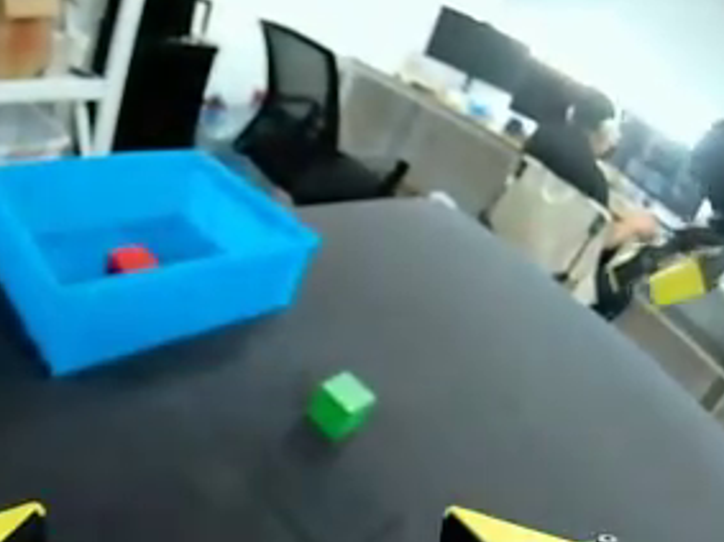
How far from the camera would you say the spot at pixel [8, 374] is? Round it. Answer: 27 cm
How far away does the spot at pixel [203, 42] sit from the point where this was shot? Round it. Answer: 167 cm
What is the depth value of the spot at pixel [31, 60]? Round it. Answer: 114 cm
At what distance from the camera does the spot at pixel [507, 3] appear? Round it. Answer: 322 cm
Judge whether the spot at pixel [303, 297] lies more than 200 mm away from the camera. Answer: yes
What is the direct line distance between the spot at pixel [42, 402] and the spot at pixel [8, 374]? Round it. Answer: 3 cm
